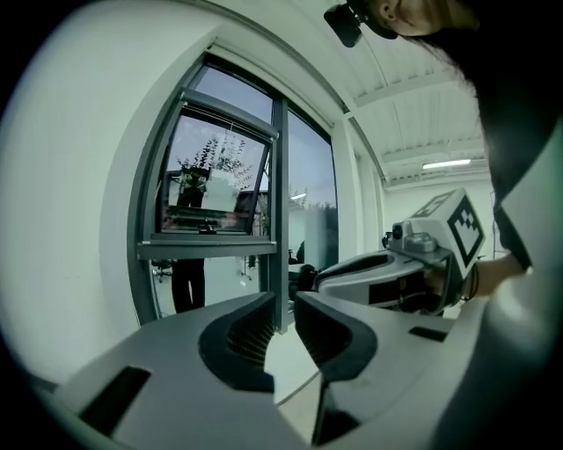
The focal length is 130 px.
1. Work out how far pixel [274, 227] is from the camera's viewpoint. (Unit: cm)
86.0
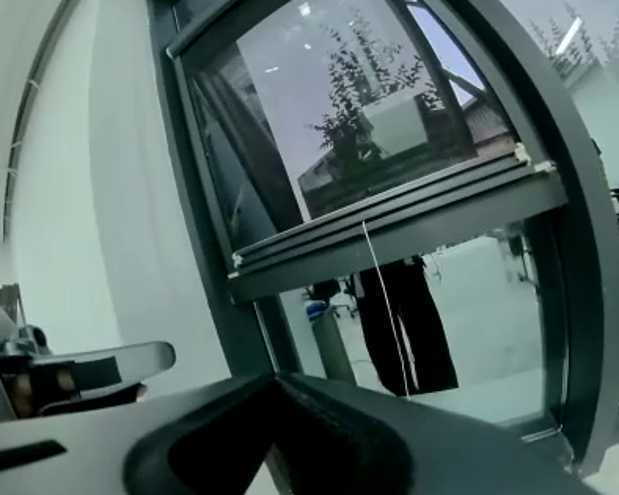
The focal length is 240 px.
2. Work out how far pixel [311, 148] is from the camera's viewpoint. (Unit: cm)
50.1
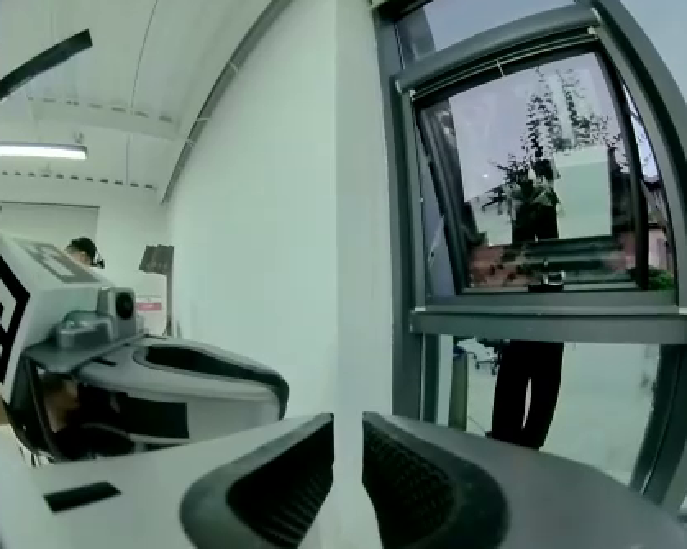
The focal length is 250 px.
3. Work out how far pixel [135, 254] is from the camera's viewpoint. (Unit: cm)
302.6
